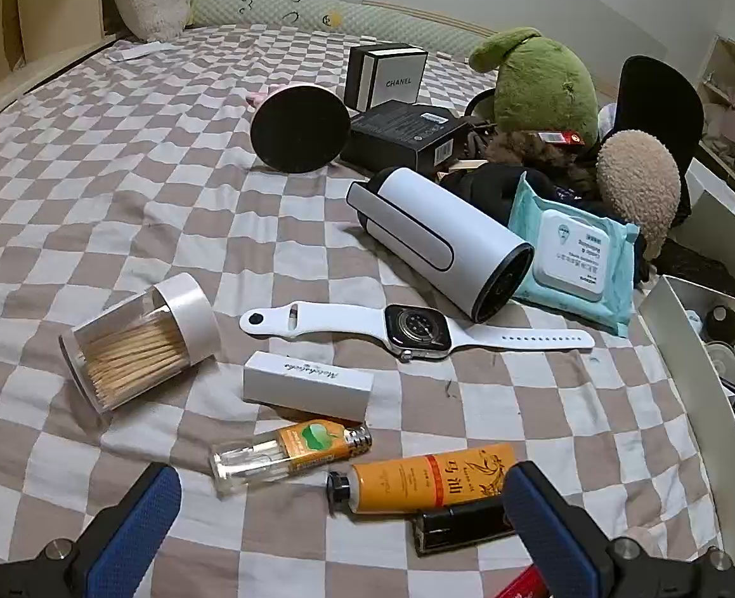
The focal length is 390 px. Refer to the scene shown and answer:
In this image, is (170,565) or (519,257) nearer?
(170,565)

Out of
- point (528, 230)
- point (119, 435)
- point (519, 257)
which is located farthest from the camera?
point (528, 230)

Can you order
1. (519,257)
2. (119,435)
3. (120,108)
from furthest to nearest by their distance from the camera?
(120,108) > (519,257) > (119,435)

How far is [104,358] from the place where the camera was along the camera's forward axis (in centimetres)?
16.9

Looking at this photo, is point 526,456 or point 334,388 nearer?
point 334,388

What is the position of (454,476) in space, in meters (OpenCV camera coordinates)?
(0.045, 0.088, 0.178)

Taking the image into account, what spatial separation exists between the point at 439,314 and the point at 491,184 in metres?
0.15

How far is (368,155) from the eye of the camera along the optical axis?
0.38 metres

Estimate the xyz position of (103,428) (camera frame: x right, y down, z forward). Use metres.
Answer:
(-0.136, 0.063, 0.159)

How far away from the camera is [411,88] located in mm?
533

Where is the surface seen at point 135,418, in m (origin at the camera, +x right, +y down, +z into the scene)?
(-0.121, 0.059, 0.170)

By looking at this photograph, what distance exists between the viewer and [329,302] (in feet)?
0.83

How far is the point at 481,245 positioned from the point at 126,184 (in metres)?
0.31

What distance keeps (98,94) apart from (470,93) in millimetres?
674

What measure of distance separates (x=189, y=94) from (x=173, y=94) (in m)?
0.03

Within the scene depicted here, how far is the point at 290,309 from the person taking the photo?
24.1cm

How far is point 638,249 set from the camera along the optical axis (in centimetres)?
33.2

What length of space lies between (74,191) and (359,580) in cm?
38.6

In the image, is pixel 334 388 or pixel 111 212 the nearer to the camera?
pixel 334 388

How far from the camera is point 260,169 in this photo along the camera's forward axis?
0.37 metres

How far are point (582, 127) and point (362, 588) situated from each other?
0.55 meters

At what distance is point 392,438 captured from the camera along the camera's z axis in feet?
0.66

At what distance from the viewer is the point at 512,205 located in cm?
33.0
